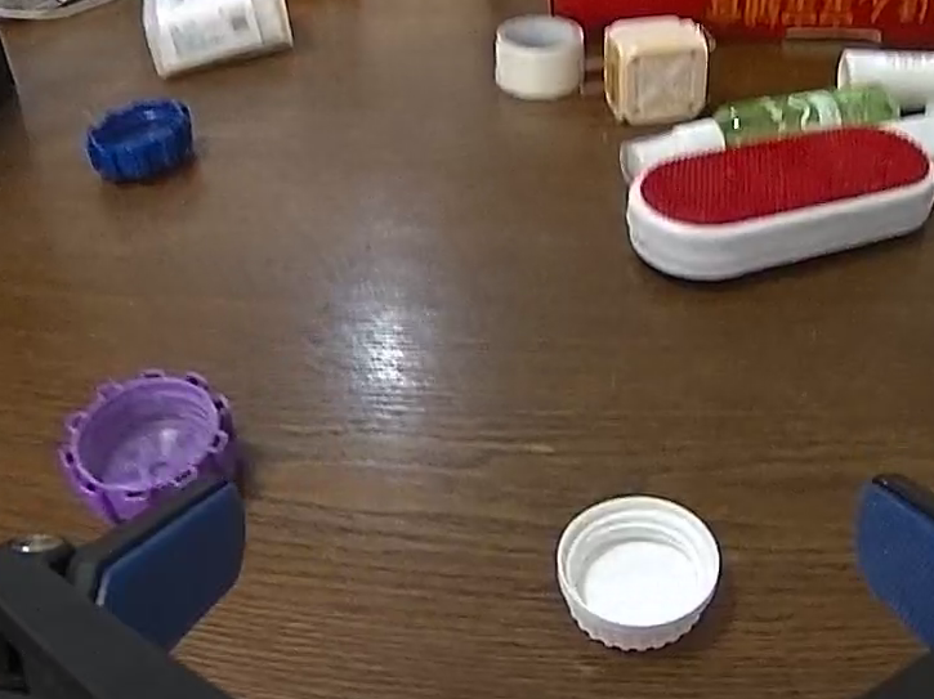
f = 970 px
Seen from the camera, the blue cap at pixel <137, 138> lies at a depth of 433 millimetres.
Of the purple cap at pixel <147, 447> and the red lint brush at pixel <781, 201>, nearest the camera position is the purple cap.
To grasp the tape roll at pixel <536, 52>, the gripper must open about 45 millimetres.
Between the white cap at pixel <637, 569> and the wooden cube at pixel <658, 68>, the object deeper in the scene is the wooden cube.
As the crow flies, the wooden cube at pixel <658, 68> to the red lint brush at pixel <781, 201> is 120 millimetres.
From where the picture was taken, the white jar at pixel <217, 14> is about 513 millimetres away.
